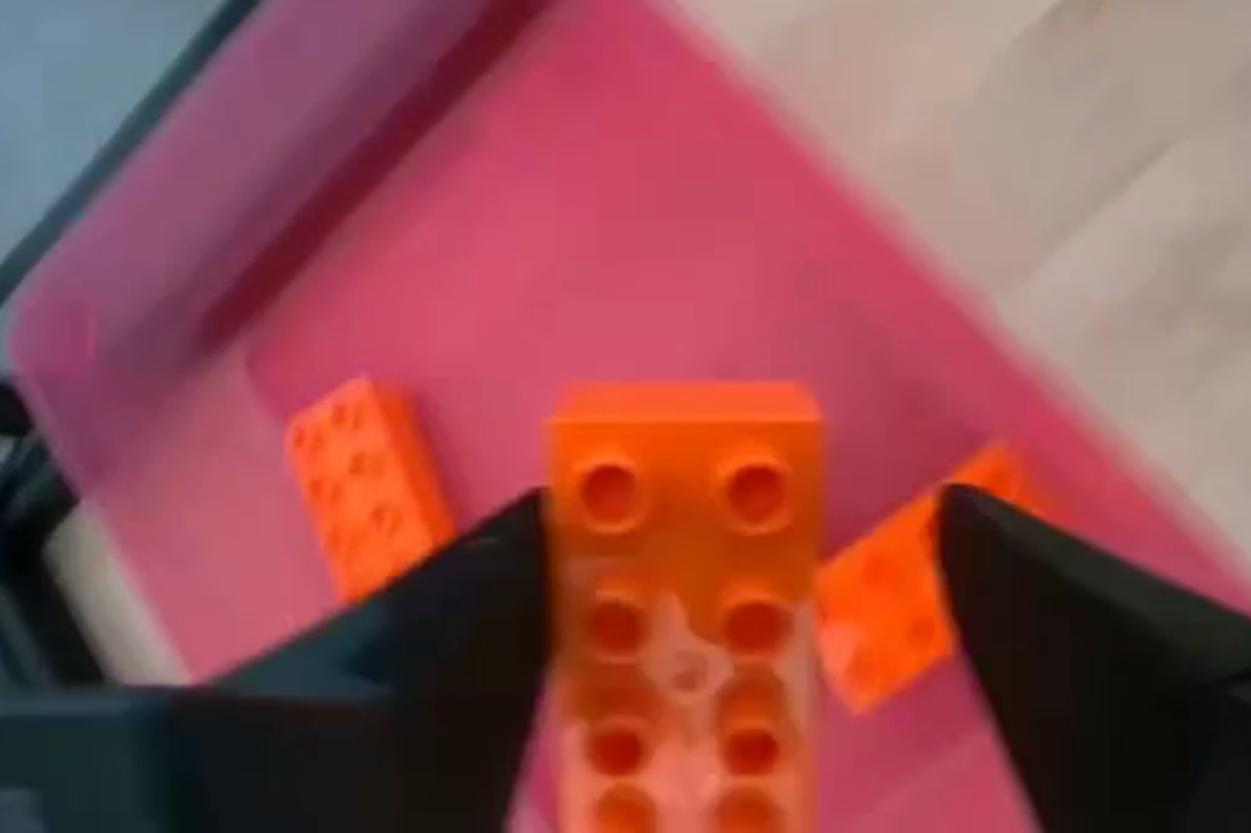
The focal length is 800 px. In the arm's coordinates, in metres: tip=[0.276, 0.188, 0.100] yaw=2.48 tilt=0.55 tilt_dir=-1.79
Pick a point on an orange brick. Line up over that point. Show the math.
Orange brick: pixel (681, 591)
Going straight down, the gripper lands at: (755, 537)
Gap right in the image ~ -0.006 m
Gap up in the image ~ -0.006 m
Image right, in the arm's axes = (cos(yaw), sin(yaw)) = (cos(2.48), sin(2.48)) = (-0.789, 0.614)
Image up, in the arm's axes = (-sin(yaw), cos(yaw)) = (-0.614, -0.789)
Move = gap right * image right + gap up * image up = -0.006 * (-0.789, 0.614) + (-0.006) * (-0.614, -0.789) = (0.008, 0.001) m
New position = tip + move = (0.276, 0.188) + (0.008, 0.001) = (0.284, 0.189) m
Length of the move = sqrt(0.008**2 + 0.001**2) = 0.008 m
Lined up before moving (within 0.02 m)? 0.008 < 0.02, so yes
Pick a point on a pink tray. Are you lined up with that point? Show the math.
Pink tray: pixel (624, 238)
Going straight down, the gripper lands at: (755, 537)
Gap right in the image ~ -0.057 m
Gap up in the image ~ 0.084 m
Image right, in the arm's axes = (cos(yaw), sin(yaw)) = (cos(2.48), sin(2.48)) = (-0.789, 0.614)
Image up, in the arm's axes = (-sin(yaw), cos(yaw)) = (-0.614, -0.789)
Move = gap right * image right + gap up * image up = -0.057 * (-0.789, 0.614) + 0.084 * (-0.614, -0.789) = (-0.007, -0.101) m
New position = tip + move = (0.276, 0.188) + (-0.007, -0.101) = (0.269, 0.087) m
Length of the move = sqrt((-0.007)**2 + (-0.101)**2) = 0.101 m
Lined up (within 0.02 m)? 0.101 >= 0.02, so no
